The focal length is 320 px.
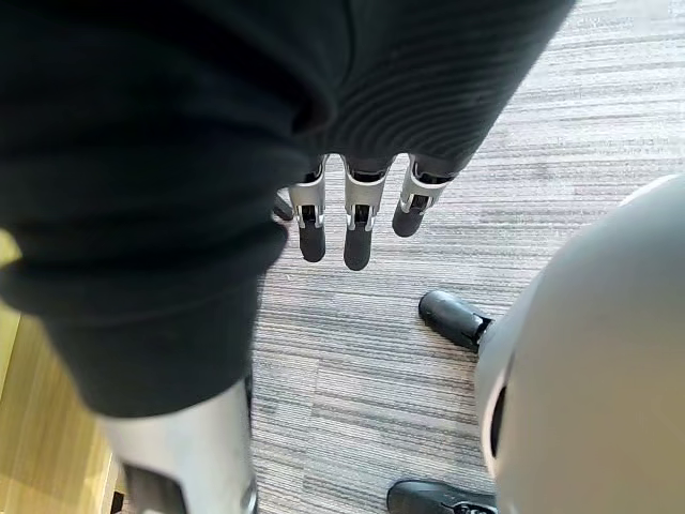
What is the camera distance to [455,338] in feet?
1.642

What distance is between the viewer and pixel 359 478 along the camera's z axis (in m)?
0.521

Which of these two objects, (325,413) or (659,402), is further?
(325,413)

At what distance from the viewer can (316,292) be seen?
0.607 meters

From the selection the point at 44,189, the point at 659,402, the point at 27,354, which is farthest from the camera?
the point at 27,354

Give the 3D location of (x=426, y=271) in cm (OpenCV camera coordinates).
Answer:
(15.9, 0.4, 55.0)

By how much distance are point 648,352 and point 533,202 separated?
48.6 centimetres

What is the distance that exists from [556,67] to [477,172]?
221 mm

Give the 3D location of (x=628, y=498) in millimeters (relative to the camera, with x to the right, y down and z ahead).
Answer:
(98, 76, 103)

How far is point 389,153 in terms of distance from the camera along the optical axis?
79 mm

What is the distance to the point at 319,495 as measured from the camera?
53.5cm

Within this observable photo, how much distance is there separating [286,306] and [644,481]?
0.556 metres

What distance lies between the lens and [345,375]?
1.836 feet

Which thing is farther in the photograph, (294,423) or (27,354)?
(294,423)

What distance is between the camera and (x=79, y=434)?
13.68 inches

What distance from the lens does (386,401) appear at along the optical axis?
0.531 meters

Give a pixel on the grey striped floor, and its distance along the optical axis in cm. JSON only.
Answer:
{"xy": [353, 353], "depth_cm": 56.3}

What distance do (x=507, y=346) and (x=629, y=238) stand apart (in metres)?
0.114
